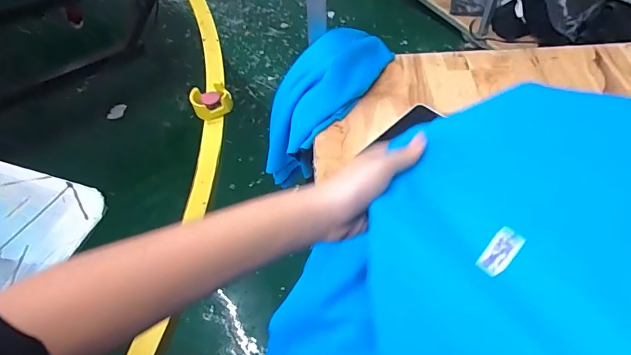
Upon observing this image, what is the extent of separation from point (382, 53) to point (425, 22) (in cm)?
160.9

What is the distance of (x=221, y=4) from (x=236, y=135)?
1092mm

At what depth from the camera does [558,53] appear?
2.300 feet

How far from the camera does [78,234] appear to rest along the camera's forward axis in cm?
53.0

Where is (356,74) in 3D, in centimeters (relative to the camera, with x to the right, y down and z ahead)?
(6.2, -15.6, 62.4)

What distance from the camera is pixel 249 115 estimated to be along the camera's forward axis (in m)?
1.831

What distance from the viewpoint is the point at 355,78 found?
0.622 m

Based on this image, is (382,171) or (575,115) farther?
(575,115)

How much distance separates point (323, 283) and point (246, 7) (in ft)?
7.571

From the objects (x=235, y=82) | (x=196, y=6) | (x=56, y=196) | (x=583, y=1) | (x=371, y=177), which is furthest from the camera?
(x=235, y=82)

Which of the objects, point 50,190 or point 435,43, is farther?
point 435,43

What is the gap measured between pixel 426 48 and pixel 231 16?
1.093 metres

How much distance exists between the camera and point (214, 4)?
240.6 centimetres

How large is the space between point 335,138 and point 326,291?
0.268m

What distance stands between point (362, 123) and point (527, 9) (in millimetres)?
1528

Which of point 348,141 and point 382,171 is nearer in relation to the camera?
point 382,171

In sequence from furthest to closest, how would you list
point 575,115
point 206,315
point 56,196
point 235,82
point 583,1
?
point 235,82
point 583,1
point 206,315
point 56,196
point 575,115

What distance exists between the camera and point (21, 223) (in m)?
0.542

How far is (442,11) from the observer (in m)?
2.018

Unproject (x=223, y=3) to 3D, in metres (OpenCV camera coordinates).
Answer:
(-0.544, -1.026, 2.431)

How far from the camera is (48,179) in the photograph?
583mm

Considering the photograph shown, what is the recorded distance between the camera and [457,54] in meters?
0.712

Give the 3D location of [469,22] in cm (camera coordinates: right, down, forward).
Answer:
(72.8, -73.1, 194.6)
